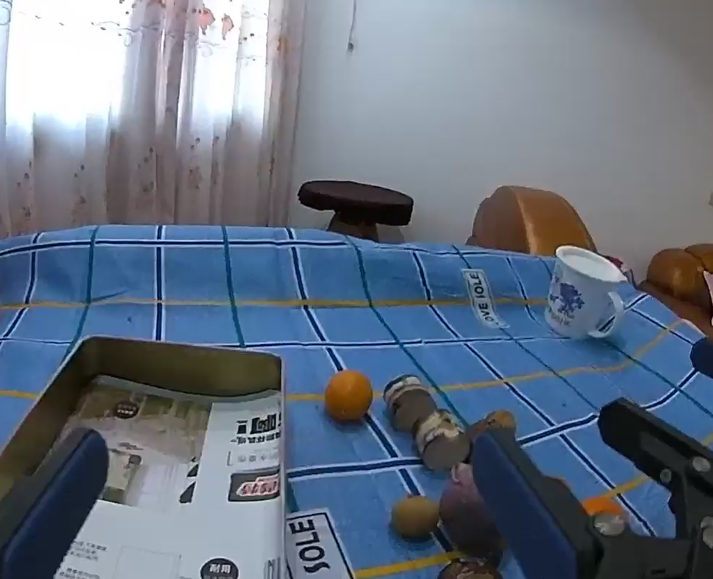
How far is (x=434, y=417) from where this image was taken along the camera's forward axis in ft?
0.936

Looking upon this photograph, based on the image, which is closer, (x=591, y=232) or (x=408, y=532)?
(x=408, y=532)

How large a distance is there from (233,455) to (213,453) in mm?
14

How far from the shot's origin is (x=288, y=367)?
36.5cm

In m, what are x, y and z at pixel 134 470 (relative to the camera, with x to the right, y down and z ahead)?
(-0.131, 0.110, 0.224)

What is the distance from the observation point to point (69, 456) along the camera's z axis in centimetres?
7.8

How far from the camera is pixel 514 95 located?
90.97 inches

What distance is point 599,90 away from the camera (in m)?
2.182

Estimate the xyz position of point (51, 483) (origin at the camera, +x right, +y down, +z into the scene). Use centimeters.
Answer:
(-6.2, 4.1, 6.8)

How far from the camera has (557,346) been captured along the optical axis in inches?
19.55

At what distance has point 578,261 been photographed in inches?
20.71

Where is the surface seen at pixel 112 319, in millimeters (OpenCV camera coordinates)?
(-236, 28, 380)

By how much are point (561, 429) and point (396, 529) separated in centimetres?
18.7

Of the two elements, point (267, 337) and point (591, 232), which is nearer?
point (267, 337)

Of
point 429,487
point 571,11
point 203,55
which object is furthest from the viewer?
point 571,11

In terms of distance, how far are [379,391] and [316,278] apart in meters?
0.181

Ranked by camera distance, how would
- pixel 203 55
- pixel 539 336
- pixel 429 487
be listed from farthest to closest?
pixel 203 55, pixel 539 336, pixel 429 487

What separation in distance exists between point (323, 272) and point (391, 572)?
13.83 inches

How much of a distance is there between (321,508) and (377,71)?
2.616m

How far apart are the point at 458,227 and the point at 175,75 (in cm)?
182.9

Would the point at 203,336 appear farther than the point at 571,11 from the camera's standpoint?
No

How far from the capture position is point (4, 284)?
0.376 m

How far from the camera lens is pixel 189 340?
0.377 metres
